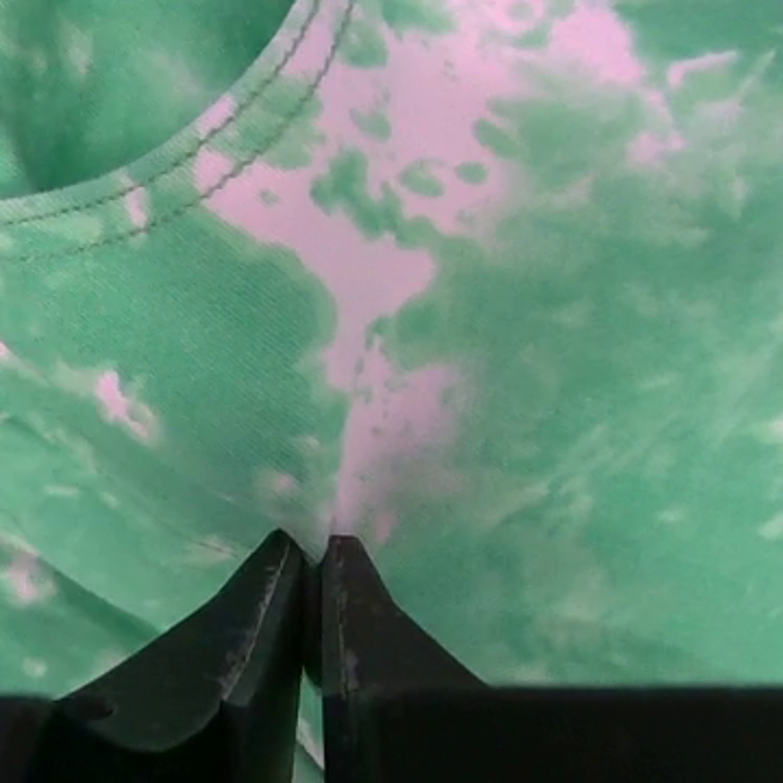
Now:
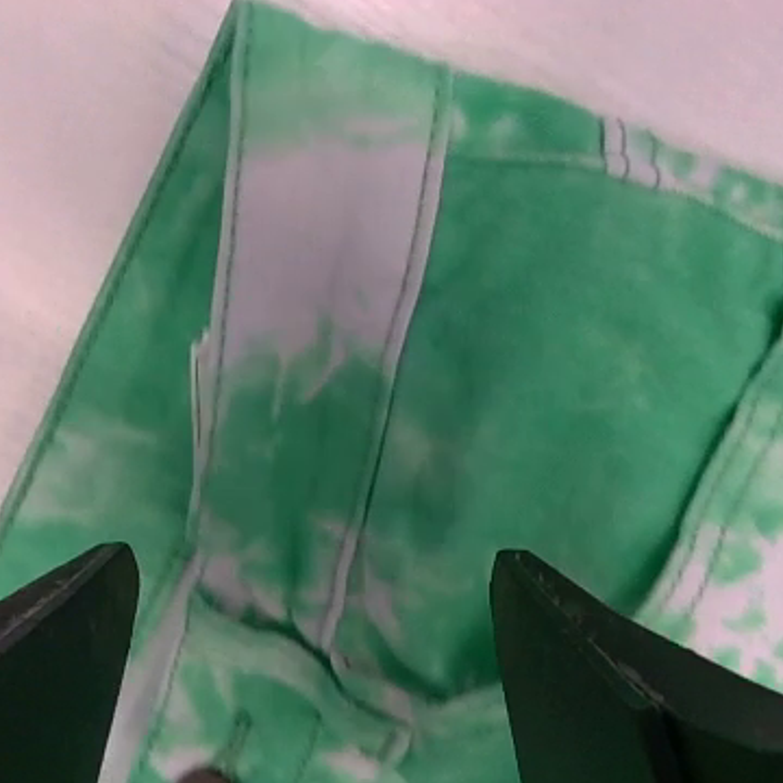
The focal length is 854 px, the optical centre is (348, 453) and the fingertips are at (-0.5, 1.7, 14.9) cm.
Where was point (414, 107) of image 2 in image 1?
out of view
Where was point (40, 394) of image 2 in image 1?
out of view
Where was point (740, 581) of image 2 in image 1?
[367, 71]
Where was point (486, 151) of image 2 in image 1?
out of view
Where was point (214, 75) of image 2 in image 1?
out of view
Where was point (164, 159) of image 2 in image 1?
out of view
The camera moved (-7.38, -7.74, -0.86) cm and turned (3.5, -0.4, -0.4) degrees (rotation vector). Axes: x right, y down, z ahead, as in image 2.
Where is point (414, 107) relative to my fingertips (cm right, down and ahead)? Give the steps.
Match in image 1: out of view, so can't triangulate
Estimated depth: about 15.9 cm
Right of the camera = (x - centre x) * depth / focal length = (414 - 348) * 15.9 / 854 = 1.2 cm
Down from the camera = (y - centre y) * depth / focal length = (107 - 453) * 15.9 / 854 = -6.4 cm
Offset = (right, down, depth) - fingertips = (1.2, -6.4, 15.9) - (-0.5, 1.7, 14.9) = (1.7, -8.1, 1.0) cm
Between the fingers? no
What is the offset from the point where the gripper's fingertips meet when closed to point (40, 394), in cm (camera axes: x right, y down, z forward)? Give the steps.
Match in image 1: out of view, so can't triangulate
Estimated depth: about 18.1 cm
Right of the camera = (x - centre x) * depth / focal length = (40 - 348) * 18.1 / 854 = -6.5 cm
Down from the camera = (y - centre y) * depth / focal length = (394 - 453) * 18.1 / 854 = -1.3 cm
Offset = (right, down, depth) - fingertips = (-6.5, -1.3, 18.1) - (-0.5, 1.7, 14.9) = (-6.0, -3.0, 3.2) cm
Between the fingers? no
